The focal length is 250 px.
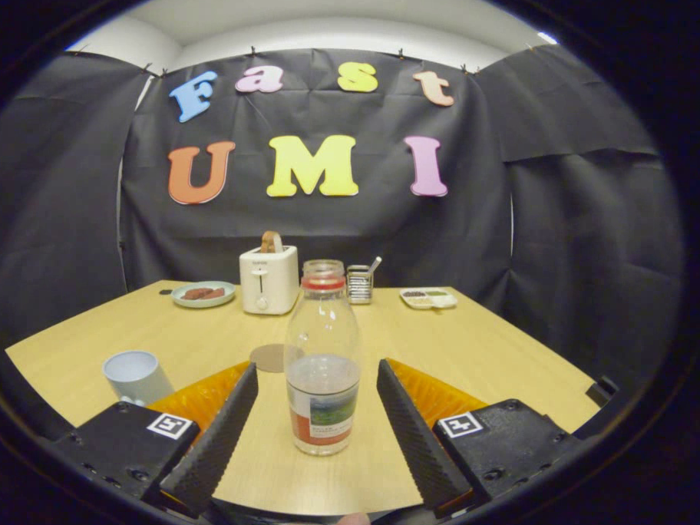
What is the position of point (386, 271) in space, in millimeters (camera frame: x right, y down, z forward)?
(137, 37, 932)

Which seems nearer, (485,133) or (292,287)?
(292,287)

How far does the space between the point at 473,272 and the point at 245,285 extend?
851 mm

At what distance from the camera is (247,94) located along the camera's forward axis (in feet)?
2.781

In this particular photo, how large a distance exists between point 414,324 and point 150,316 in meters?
0.676

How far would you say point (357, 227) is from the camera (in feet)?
2.952

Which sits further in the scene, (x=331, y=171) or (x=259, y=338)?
(x=331, y=171)

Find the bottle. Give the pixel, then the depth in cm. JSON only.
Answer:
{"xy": [322, 360], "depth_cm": 16.3}

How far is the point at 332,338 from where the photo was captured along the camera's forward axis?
16.5cm

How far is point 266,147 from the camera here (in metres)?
0.877

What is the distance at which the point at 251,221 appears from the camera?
890mm

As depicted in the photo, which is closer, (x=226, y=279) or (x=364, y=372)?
(x=364, y=372)

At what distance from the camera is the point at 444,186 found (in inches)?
35.96

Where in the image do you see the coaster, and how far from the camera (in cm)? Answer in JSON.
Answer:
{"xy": [269, 358], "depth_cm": 39.4}

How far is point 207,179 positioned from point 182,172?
6.19 inches

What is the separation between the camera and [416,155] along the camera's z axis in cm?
89.9

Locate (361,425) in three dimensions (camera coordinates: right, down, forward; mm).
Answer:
(24, 237, 258)

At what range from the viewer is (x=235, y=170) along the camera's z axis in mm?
879

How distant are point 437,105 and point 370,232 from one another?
78.7cm
